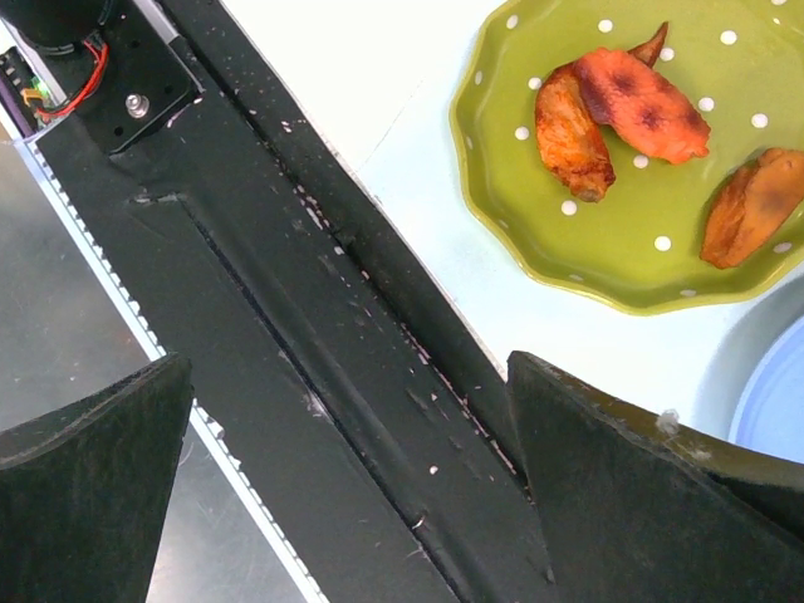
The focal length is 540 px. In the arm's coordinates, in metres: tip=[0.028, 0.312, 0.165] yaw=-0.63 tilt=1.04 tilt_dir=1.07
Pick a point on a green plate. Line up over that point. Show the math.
Green plate: pixel (761, 55)
Where the gripper would land: (407, 374)
Offset right in the image ~ 0.185 m
Offset up in the image ~ 0.159 m
Image right, in the arm's axes = (cos(yaw), sin(yaw)) = (cos(-0.63), sin(-0.63)) = (0.808, -0.589)
Image up, in the arm's axes = (-sin(yaw), cos(yaw)) = (0.589, 0.808)
Move = offset right * image right + offset up * image up = 0.185 * (0.808, -0.589) + 0.159 * (0.589, 0.808) = (0.243, 0.020) m
Goal = tip + move = (0.028, 0.312) + (0.243, 0.020) = (0.271, 0.332) m
Distance to move = sqrt(0.243**2 + 0.020**2) = 0.244 m
Lined up to begin with (within 0.02 m)? 0.244 >= 0.02, so no
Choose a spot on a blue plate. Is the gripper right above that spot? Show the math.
Blue plate: pixel (783, 426)
Where the gripper would land: (407, 374)
Offset right in the image ~ 0.181 m
Offset up in the image ~ -0.025 m
Image right, in the arm's axes = (cos(yaw), sin(yaw)) = (cos(-0.63), sin(-0.63)) = (0.808, -0.589)
Image up, in the arm's axes = (-sin(yaw), cos(yaw)) = (0.589, 0.808)
Move = offset right * image right + offset up * image up = 0.181 * (0.808, -0.589) + (-0.025) * (0.589, 0.808) = (0.132, -0.127) m
Goal = tip + move = (0.028, 0.312) + (0.132, -0.127) = (0.160, 0.185) m
Distance to move = sqrt(0.132**2 + (-0.127)**2) = 0.183 m
Lined up (within 0.02 m)? 0.183 >= 0.02, so no
